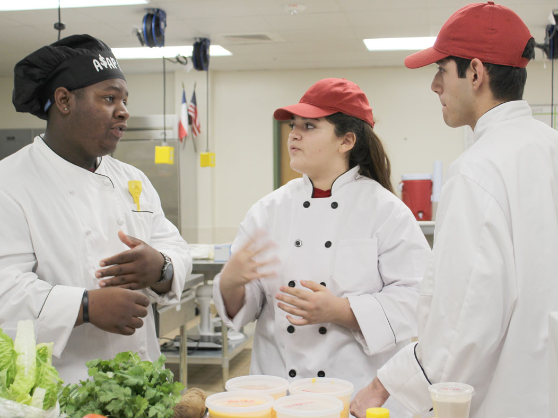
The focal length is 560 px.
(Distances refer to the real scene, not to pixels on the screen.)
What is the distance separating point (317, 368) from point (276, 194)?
57 cm

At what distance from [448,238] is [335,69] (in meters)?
6.15

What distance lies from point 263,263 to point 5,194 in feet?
2.36

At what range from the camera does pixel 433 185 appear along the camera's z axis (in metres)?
6.36

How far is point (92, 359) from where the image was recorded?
158cm

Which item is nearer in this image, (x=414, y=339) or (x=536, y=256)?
(x=536, y=256)

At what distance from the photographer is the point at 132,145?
660 centimetres

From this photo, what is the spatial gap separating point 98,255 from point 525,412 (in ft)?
3.78

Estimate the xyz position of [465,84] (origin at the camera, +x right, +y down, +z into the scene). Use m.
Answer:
(0.44, -0.30, 1.33)

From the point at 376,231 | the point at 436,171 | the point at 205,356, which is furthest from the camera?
the point at 436,171

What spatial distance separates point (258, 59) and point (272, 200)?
502 centimetres

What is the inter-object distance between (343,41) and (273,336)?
4.54 m

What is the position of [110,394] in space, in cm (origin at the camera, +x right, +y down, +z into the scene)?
(-31, 35, 104)

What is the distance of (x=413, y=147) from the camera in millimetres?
6903

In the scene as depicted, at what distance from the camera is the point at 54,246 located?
1.51 m

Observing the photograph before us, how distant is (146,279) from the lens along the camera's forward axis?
5.15ft

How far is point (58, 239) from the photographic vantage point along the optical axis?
4.95 ft

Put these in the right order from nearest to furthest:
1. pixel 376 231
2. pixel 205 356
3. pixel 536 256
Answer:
1. pixel 536 256
2. pixel 376 231
3. pixel 205 356

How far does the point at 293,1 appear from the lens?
4454mm

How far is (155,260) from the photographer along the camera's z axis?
5.18 ft

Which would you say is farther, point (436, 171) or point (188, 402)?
point (436, 171)

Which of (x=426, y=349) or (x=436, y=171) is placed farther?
(x=436, y=171)

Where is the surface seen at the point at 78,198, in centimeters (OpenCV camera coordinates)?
(-57, -3, 160)
